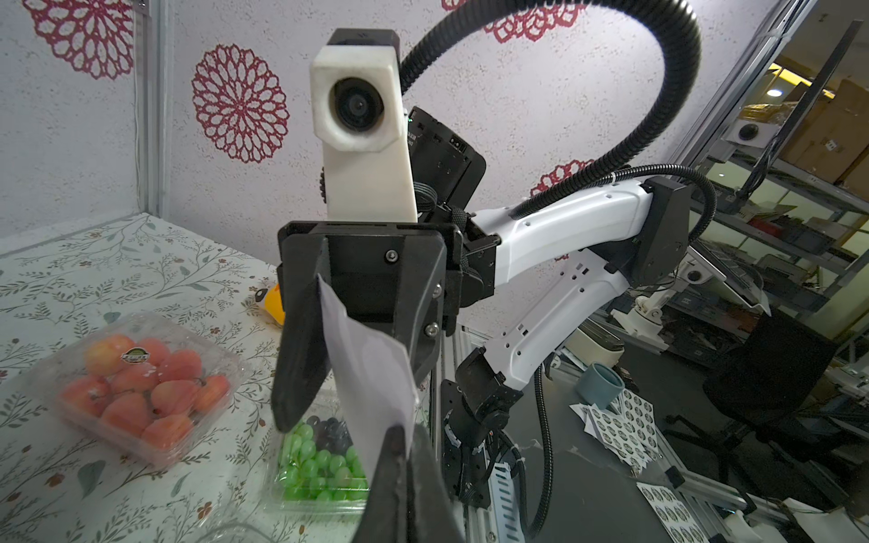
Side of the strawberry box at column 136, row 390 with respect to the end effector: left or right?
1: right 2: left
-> 2
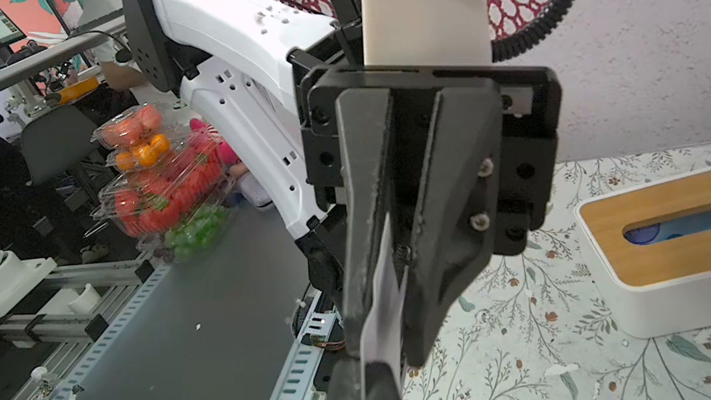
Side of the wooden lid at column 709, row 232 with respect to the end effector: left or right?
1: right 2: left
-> 1
